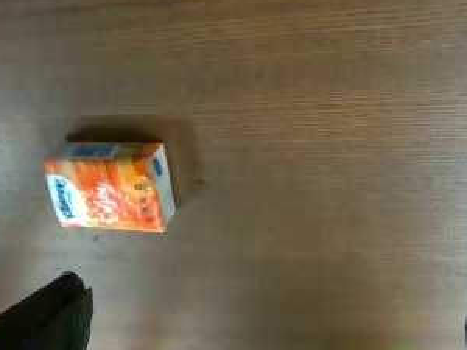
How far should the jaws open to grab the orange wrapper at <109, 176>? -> 2.1 inches
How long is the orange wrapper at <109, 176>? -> 3.0 inches
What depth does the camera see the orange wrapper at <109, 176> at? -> 12.0 inches
